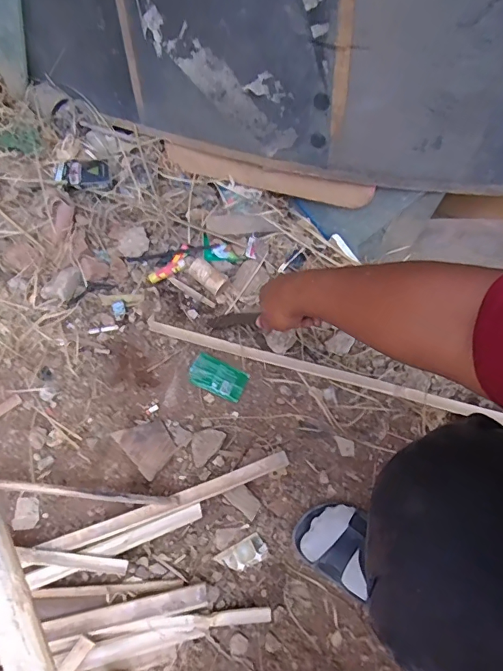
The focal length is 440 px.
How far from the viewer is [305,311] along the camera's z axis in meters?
0.519

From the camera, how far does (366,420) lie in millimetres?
756

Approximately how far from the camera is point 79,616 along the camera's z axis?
0.570m

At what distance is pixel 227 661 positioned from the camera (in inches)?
22.72

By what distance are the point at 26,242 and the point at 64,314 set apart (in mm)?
171

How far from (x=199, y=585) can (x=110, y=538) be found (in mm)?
138

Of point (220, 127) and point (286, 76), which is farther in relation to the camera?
point (220, 127)

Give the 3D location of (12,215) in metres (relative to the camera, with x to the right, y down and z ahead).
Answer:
(-0.469, -0.235, 0.867)

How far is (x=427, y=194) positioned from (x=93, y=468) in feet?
2.314

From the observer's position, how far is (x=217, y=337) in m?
0.802

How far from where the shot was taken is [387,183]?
749 mm

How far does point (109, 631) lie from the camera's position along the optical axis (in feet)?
1.842

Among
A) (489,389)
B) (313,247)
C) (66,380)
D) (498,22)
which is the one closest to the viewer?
(489,389)

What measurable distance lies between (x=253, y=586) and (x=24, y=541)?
34.1 centimetres

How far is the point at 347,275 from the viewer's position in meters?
0.448

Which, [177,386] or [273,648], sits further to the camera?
[177,386]

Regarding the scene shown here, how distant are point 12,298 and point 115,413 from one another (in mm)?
301

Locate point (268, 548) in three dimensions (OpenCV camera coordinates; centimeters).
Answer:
(2.4, 31.0, 64.3)

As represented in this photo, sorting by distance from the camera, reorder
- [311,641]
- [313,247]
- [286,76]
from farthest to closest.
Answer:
[313,247]
[286,76]
[311,641]

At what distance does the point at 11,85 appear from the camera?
3.384ft

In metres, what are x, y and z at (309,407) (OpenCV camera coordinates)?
(0.100, 0.124, 0.759)

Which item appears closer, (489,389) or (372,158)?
(489,389)

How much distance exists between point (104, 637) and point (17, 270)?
630mm
